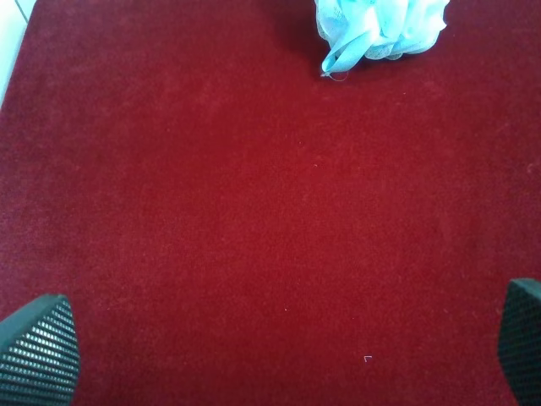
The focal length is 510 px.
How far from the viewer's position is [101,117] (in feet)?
1.59

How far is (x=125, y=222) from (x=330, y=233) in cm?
16.6

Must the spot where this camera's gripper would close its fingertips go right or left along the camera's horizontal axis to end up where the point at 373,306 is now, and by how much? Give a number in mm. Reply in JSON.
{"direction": "right", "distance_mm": 68}

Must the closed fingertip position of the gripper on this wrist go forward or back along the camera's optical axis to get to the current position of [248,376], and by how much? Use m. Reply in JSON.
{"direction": "forward", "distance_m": 0.227}

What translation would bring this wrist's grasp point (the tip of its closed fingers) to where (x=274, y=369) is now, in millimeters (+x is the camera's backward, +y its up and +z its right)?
(-229, -83, -3)

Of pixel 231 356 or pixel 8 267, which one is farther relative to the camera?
pixel 8 267

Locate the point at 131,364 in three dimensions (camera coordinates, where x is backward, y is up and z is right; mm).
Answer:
(-356, -110, -97)

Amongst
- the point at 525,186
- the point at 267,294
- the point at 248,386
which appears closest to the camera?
the point at 248,386

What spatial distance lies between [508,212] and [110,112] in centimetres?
35.8

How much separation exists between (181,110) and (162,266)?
0.534ft

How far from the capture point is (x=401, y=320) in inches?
14.25

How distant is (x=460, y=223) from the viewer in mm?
401

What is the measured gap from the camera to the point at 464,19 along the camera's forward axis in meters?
0.53

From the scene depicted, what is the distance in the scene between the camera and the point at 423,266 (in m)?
0.38

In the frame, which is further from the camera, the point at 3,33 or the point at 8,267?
the point at 3,33

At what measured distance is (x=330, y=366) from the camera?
1.140 ft

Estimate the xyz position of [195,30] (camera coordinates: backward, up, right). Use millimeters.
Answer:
(-547, 184, -82)

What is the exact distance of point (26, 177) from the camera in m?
0.45

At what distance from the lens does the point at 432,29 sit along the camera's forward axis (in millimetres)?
478

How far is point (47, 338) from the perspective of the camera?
99mm

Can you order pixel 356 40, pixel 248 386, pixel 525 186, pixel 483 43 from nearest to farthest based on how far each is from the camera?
pixel 248 386
pixel 525 186
pixel 356 40
pixel 483 43

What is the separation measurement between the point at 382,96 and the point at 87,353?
330mm

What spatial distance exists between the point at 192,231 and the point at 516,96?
313 millimetres

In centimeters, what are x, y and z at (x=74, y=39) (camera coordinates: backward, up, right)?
(-54.9, 17.4, -20.9)

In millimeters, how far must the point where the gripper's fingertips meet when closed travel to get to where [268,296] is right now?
260

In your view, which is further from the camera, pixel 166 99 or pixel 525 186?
pixel 166 99

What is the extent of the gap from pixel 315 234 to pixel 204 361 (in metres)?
0.13
